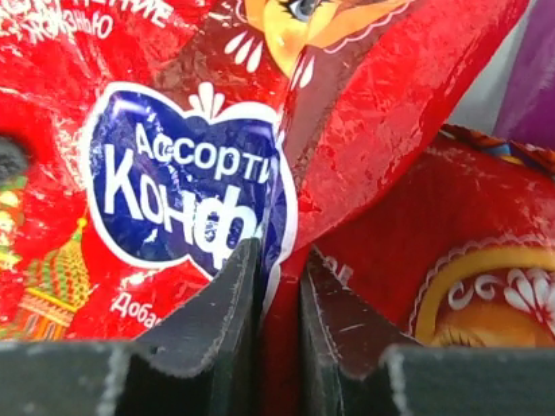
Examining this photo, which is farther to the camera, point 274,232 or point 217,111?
point 217,111

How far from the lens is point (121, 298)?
0.176 meters

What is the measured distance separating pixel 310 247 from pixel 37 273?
11.8cm

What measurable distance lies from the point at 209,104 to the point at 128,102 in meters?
0.030

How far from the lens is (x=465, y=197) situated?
17.7cm

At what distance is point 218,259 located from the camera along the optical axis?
15.8 cm

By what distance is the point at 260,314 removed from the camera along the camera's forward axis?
115 millimetres

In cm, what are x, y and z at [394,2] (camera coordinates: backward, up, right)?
(-13.0, 5.2, 2.9)

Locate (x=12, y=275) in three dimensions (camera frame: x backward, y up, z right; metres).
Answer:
(-0.198, -0.025, -0.099)

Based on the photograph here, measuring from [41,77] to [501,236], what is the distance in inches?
6.35

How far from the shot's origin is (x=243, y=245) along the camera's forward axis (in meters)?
0.134

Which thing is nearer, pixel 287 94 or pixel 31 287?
pixel 287 94

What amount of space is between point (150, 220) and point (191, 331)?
0.092 m

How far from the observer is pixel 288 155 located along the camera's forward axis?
0.121 metres

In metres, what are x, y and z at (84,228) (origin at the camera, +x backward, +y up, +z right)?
(-0.186, -0.007, -0.068)

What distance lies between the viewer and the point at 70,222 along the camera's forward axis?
190mm

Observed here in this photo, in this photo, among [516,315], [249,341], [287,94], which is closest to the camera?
[249,341]

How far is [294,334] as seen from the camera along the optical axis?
11.3 cm

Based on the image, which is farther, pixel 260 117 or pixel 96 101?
pixel 96 101

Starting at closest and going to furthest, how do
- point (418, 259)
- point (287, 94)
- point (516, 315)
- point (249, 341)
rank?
point (249, 341) → point (287, 94) → point (516, 315) → point (418, 259)

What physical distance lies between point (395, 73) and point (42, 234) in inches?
5.53

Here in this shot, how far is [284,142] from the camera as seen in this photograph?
12.3 cm

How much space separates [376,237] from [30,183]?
0.127 m
